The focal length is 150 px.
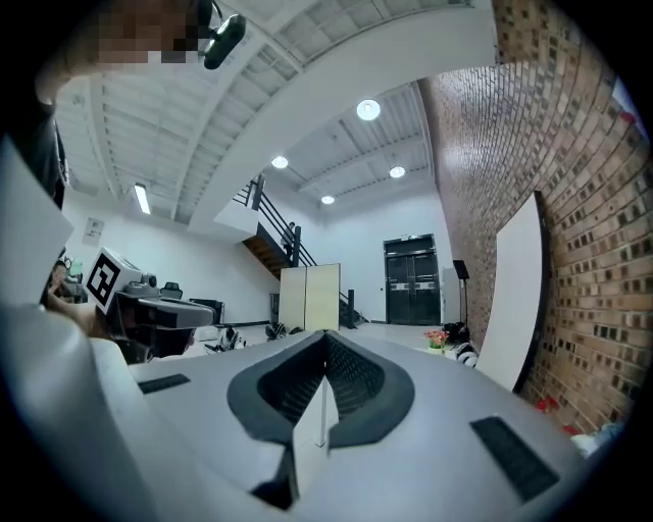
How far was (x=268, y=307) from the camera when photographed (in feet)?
16.299

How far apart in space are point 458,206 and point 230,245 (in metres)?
6.019

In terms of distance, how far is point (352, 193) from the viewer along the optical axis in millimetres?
7096

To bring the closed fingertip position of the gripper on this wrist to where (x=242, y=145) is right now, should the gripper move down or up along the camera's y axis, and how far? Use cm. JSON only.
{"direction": "up", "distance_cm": 113.7}

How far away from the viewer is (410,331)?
4045 millimetres

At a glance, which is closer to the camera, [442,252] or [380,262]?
[442,252]

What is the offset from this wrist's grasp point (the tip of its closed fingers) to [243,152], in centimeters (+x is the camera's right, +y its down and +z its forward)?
(-84.2, -112.0, 116.1)

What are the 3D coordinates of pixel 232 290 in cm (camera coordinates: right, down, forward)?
(-277.9, 95.6, 403.9)

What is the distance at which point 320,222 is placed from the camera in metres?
7.729

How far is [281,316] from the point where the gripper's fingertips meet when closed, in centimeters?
414.6

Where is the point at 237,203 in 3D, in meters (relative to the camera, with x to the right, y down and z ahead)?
(-2.058, -1.241, 3.128)

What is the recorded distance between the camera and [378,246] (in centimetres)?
604.6

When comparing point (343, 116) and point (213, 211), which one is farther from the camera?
point (343, 116)

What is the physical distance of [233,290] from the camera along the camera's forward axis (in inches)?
159.98

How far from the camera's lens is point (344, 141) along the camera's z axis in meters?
4.414

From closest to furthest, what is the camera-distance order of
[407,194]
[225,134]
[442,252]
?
[225,134] < [442,252] < [407,194]

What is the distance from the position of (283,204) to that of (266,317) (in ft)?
14.016

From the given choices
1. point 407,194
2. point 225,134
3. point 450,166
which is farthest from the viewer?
point 407,194

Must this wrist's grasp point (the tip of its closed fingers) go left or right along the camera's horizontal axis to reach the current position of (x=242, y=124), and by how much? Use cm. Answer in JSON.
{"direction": "left", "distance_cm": 94.2}

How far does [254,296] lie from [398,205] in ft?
20.930

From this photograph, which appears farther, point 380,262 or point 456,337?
point 380,262

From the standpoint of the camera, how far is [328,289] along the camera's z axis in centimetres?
324.2

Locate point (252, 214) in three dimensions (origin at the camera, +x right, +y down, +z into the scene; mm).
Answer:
(-1821, -1049, 3472)

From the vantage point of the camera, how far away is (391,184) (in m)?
6.026

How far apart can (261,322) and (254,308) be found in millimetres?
553

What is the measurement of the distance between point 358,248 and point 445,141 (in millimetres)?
4849

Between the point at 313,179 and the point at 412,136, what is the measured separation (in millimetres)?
4131
